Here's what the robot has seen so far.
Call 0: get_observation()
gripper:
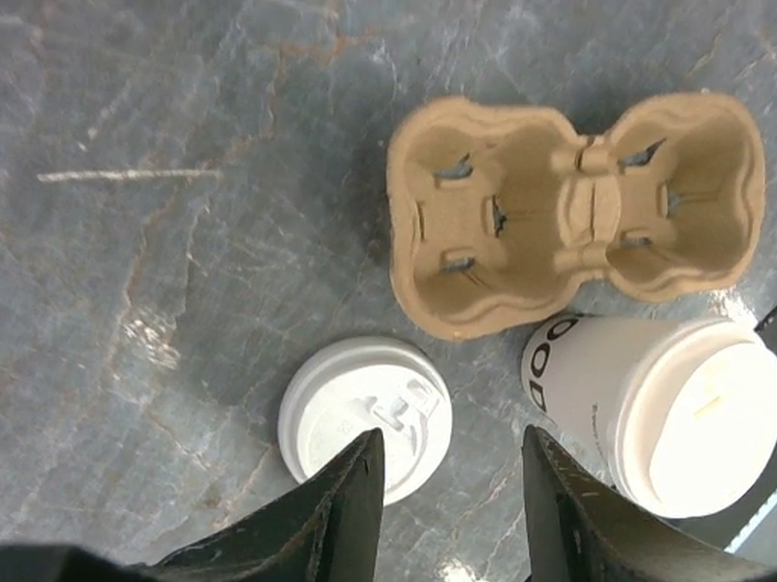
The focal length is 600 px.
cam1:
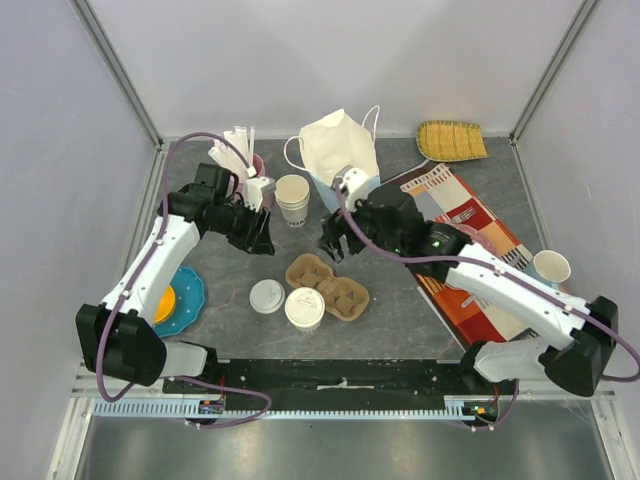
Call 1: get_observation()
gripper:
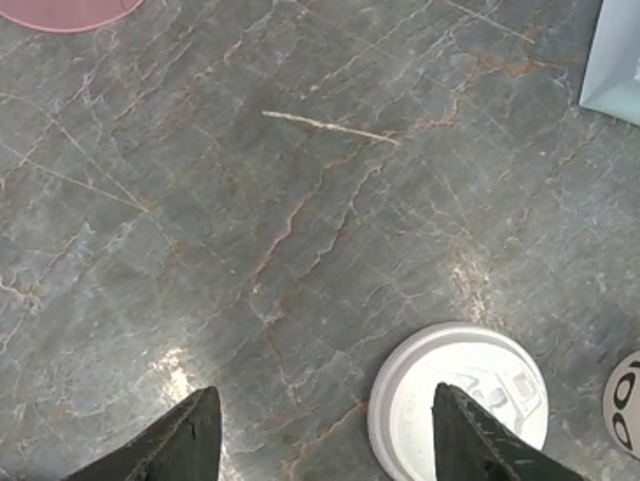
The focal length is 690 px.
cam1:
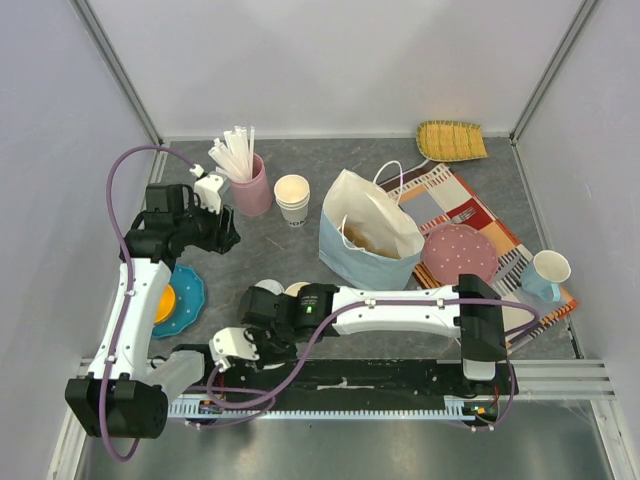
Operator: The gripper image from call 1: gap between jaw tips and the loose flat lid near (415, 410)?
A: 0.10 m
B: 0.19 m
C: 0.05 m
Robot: B
